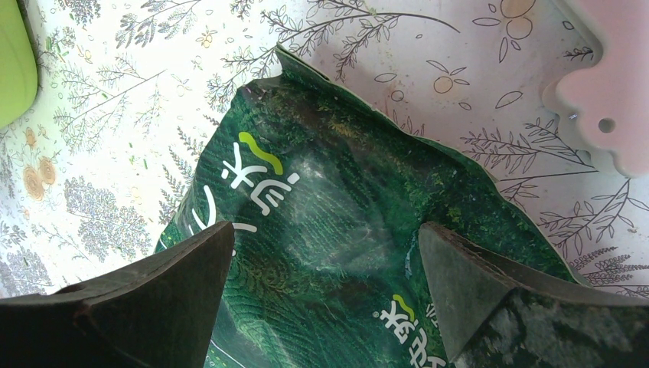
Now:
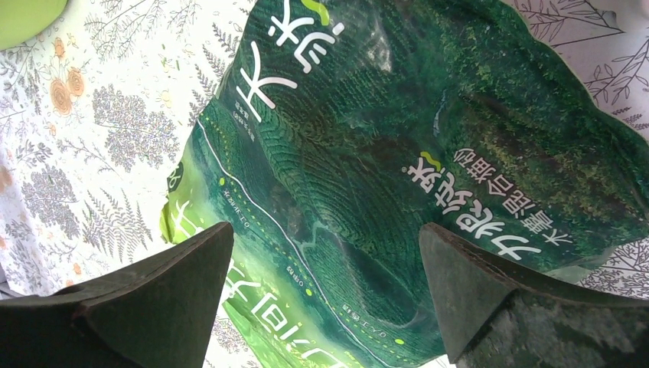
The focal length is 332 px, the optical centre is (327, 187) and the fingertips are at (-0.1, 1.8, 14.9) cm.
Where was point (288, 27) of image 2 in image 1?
[241, 172]
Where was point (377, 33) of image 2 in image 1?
[335, 183]
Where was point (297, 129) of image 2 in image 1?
[258, 277]
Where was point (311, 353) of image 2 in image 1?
out of view
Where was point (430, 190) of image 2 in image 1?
[404, 342]
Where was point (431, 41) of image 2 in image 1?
[394, 189]
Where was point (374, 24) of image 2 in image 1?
[331, 175]
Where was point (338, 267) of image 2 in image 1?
out of view
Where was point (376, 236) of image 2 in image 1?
out of view
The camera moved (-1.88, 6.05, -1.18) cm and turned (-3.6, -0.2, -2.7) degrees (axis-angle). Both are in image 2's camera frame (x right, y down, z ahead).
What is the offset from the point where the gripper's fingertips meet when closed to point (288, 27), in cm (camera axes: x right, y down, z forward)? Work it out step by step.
In image 1: (241, 172)
Lens distortion: small
Without the rotation = (241, 172) rotated by (3.6, 0.2, 2.7) degrees = (243, 147)
Shift in y = 147 - 27 = 120 px
Pixels from centre = 147 - 187 = -40 px
Depth = (focal length * move down - pixels from centre * move ahead) / shift = (332 * 6.05 - (-40) * (-1.18)) / 120 = (2008.6 - 47.2) / 120 = 1961.4 / 120 = 16.3 cm
Right of the camera = (x - centre x) * depth / focal length = (288 - 327) * 16.3 / 332 = -1.9 cm
Down from the camera = (y - centre y) * depth / focal length = (27 - 187) * 16.3 / 332 = -7.9 cm
Offset = (right, down, depth) - fingertips = (-1.9, -7.9, 16.3) - (-0.1, 1.8, 14.9) = (-1.8, -9.7, 1.4) cm
If I closed now, would that point be between the fingertips? no
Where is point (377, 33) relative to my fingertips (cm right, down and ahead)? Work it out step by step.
In image 1: (335, 183)
Lens distortion: small
Without the rotation = (335, 183) rotated by (3.6, 0.2, 2.7) degrees = (337, 163)
Shift in y = 163 - 33 = 130 px
Pixels from centre = 163 - 187 = -24 px
Depth = (focal length * move down - pixels from centre * move ahead) / shift = (332 * 6.05 - (-24) * (-1.18)) / 130 = (2008.6 - 28.32) / 130 = 1980.28 / 130 = 15.2 cm
Right of the camera = (x - centre x) * depth / focal length = (377 - 327) * 15.2 / 332 = 2.3 cm
Down from the camera = (y - centre y) * depth / focal length = (33 - 187) * 15.2 / 332 = -7.1 cm
Offset = (right, down, depth) - fingertips = (2.3, -7.1, 15.2) - (-0.1, 1.8, 14.9) = (2.4, -8.9, 0.3) cm
If I closed now, would that point be between the fingertips? no
